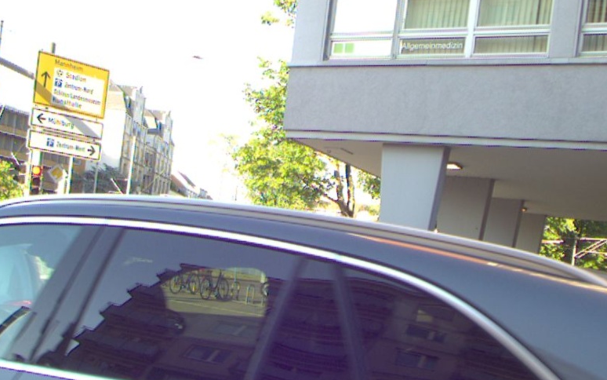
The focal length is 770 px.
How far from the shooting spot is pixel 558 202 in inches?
878

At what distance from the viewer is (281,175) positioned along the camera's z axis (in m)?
28.9

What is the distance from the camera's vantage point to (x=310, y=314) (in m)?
1.81

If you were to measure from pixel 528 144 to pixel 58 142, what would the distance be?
39.3 feet

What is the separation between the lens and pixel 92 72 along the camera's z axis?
822 inches

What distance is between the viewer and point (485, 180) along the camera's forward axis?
1927 centimetres

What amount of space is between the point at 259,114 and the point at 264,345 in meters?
28.6

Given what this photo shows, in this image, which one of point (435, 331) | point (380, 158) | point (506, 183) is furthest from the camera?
point (506, 183)

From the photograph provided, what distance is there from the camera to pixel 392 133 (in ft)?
51.4

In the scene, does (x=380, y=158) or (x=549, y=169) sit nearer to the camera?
(x=549, y=169)

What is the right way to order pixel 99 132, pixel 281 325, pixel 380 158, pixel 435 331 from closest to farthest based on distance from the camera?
1. pixel 435 331
2. pixel 281 325
3. pixel 380 158
4. pixel 99 132

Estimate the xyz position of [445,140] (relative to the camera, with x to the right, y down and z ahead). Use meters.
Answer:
(2.70, -0.87, 15.24)

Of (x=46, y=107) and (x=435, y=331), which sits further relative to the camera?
(x=46, y=107)

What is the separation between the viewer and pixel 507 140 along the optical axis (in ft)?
48.4

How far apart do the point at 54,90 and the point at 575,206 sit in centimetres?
1482

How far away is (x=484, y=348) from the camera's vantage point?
5.66 feet

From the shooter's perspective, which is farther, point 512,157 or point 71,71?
point 71,71

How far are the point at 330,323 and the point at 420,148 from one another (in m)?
14.2

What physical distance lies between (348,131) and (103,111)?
8.19 metres

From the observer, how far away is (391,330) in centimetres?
168

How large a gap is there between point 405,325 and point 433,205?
45.7 ft

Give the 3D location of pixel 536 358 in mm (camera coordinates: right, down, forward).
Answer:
(480, 338, 1623)

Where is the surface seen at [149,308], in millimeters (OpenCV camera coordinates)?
(-440, 326, 2162)
